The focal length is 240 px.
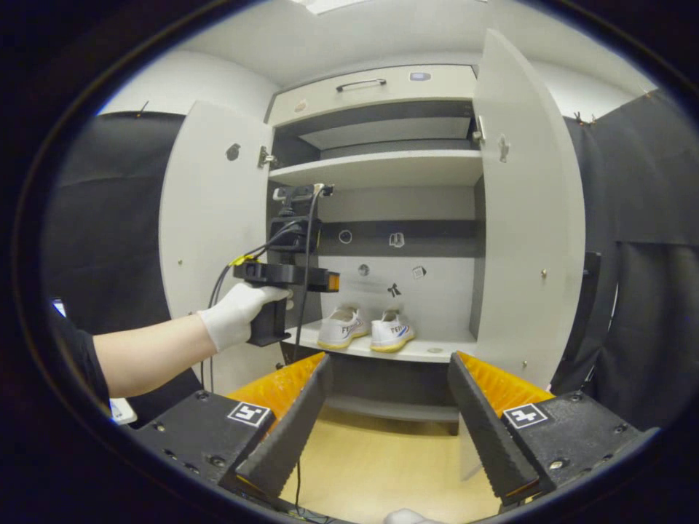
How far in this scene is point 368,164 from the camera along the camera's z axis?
1.494 feet

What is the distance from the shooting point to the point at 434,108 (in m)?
0.389

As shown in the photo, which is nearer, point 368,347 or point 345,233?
point 368,347

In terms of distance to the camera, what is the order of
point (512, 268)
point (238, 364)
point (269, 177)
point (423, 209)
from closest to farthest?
point (512, 268) → point (238, 364) → point (269, 177) → point (423, 209)

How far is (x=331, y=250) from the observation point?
76.2 centimetres

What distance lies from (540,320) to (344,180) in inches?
22.57

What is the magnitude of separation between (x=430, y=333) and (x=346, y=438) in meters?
0.424

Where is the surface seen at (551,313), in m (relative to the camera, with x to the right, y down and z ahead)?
(0.153, 0.045, 0.125)

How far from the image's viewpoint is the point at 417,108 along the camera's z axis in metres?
0.401

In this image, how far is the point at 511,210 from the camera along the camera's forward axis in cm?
22.2

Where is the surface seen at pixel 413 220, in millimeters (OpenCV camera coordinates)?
(183, -138, 653)

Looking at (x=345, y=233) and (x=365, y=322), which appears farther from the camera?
(x=345, y=233)

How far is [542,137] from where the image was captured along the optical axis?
0.114 metres

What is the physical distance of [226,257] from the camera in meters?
0.416

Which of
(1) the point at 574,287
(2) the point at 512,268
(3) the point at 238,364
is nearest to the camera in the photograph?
(1) the point at 574,287

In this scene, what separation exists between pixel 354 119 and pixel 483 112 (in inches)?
12.52

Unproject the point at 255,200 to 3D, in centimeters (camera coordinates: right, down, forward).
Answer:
(-21.6, -15.5, 48.3)

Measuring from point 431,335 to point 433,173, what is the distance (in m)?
0.468

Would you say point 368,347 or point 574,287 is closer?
point 574,287

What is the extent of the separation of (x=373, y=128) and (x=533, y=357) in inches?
25.84

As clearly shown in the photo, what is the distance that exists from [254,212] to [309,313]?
15.72 inches

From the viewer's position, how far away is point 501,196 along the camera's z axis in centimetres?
25.7

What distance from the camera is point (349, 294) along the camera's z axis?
0.752 m
